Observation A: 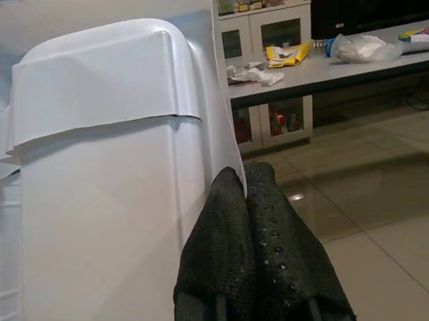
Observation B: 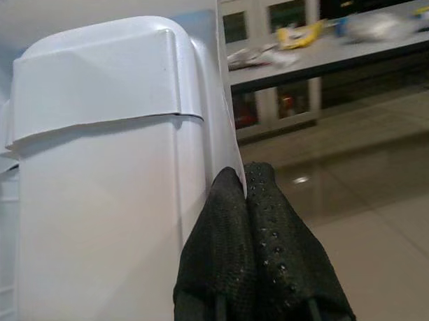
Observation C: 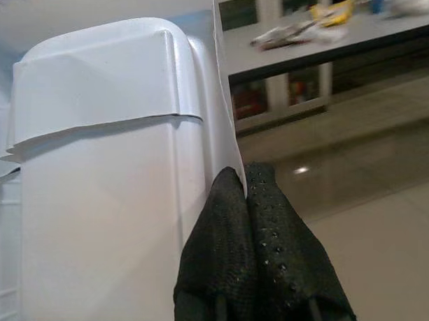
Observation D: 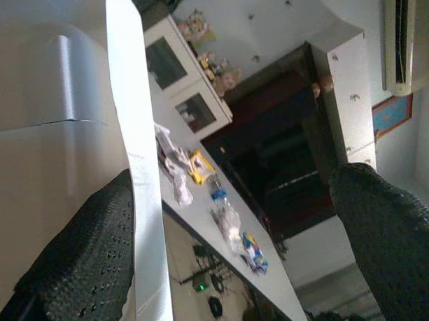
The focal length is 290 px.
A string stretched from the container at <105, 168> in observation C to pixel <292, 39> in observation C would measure 68 cm.
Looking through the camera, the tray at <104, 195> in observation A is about 9 cm away.
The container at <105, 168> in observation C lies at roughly 10 cm from the camera.
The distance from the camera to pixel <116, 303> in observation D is 7 cm.
